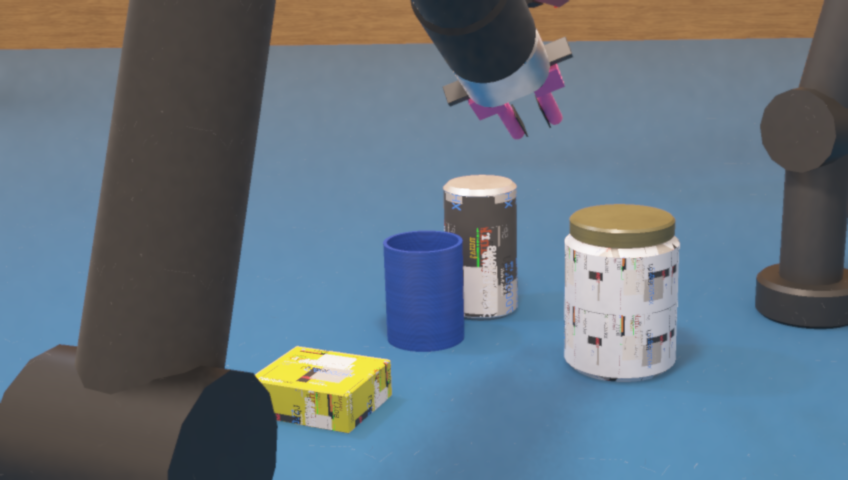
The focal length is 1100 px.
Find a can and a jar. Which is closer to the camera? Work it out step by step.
Can: at (485, 242), depth ~ 97.2 cm
Jar: at (621, 292), depth ~ 83.0 cm
Compare the depths: 83.0 < 97.2
Closer: jar
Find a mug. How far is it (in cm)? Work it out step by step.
Position in the image: (424, 290)
Endpoints: (422, 231), (425, 351)
Size in pixels = sqrt((425 - 422)**2 + (351 - 231)**2) = 120 px
Real size ~ 10.9 cm
Depth = focal length * real size / size in pixels = 1100 * 10.9 / 120 = 99.9 cm
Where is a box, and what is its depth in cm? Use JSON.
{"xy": [326, 388], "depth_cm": 78.8}
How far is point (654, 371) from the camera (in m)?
0.852
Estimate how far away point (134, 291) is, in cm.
37.9
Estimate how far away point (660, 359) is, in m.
0.853
